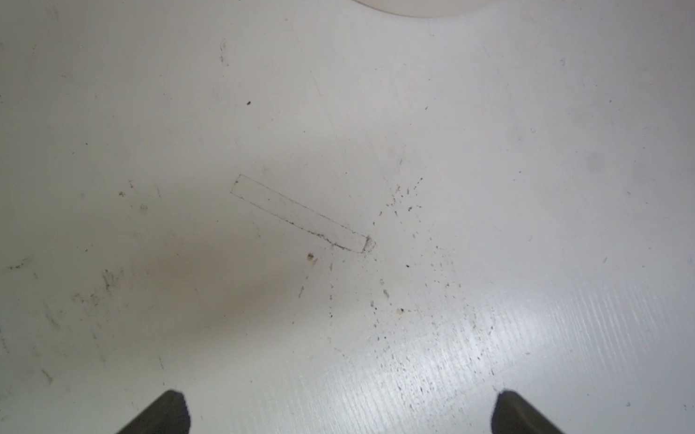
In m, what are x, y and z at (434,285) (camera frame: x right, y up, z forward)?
(0.053, -0.040, 0.193)

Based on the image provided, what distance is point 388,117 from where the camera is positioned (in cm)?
19.8

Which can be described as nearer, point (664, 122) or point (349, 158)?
point (349, 158)

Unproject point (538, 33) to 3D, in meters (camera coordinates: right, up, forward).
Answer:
(0.130, 0.117, 0.222)

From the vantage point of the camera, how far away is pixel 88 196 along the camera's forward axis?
16.6 cm

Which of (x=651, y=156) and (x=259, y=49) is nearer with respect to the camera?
(x=259, y=49)

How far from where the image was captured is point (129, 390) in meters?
0.160

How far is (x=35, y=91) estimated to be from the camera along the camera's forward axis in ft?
0.546

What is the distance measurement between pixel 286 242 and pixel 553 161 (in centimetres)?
18.3

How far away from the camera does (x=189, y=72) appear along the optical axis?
7.12 inches

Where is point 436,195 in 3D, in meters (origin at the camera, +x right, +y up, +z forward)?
(0.056, 0.012, 0.199)

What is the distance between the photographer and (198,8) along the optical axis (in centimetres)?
18.5

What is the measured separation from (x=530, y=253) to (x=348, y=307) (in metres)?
0.124

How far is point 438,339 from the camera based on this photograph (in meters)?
0.190

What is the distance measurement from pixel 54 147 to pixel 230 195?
93 millimetres

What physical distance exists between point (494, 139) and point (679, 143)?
144 mm

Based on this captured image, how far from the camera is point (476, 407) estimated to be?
19.0 cm

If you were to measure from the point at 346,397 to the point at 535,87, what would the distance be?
0.223m

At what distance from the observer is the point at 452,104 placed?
20.6cm

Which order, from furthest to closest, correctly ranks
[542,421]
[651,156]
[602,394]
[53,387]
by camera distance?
[651,156] → [602,394] → [53,387] → [542,421]

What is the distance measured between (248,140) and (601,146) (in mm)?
236

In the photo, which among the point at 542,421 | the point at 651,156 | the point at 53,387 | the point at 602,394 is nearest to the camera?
the point at 542,421
